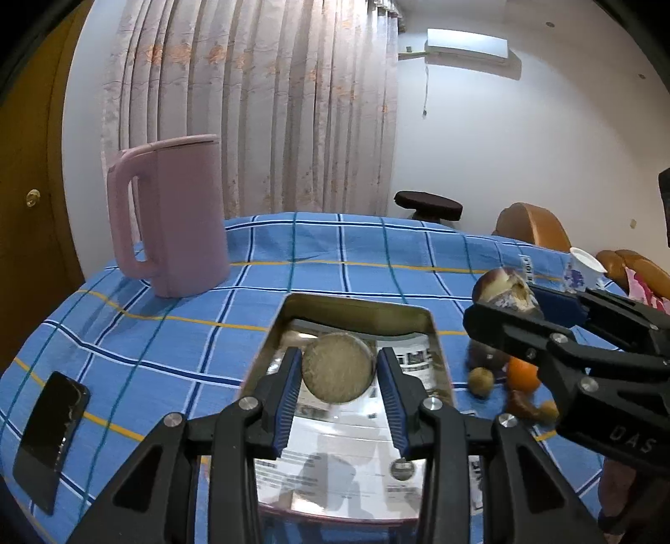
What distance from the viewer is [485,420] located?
68mm

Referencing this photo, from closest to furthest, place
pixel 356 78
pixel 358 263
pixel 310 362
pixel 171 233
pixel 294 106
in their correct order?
pixel 310 362
pixel 171 233
pixel 358 263
pixel 294 106
pixel 356 78

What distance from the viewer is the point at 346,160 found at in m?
1.735

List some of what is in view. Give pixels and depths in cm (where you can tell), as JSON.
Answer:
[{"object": "blue checked tablecloth", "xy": [335, 251], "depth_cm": 42.2}, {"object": "dark round fruit", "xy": [486, 356], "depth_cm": 20.9}, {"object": "black phone", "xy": [50, 433]}, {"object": "open metal tin", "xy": [356, 308], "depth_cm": 26.1}, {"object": "pink jug", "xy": [176, 218], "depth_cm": 26.8}]

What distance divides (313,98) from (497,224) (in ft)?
5.910

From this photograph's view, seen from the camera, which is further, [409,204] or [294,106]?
[409,204]

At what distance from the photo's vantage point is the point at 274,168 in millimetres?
1199

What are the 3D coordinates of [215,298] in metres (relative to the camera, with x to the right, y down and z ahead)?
(-0.161, 0.013, 0.314)

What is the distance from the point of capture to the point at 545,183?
1.755 m

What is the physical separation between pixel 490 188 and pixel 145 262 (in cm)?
273.3

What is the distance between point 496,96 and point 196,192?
277.0cm

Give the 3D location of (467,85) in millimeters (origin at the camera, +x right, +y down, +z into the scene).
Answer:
(1278, -1990, 1676)

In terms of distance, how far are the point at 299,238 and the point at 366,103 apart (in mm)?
1934

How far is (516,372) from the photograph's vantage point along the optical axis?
0.194 metres

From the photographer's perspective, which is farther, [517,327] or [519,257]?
[519,257]

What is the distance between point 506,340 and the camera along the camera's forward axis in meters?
0.088

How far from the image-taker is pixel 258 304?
31.3 centimetres

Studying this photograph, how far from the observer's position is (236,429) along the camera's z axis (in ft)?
0.211
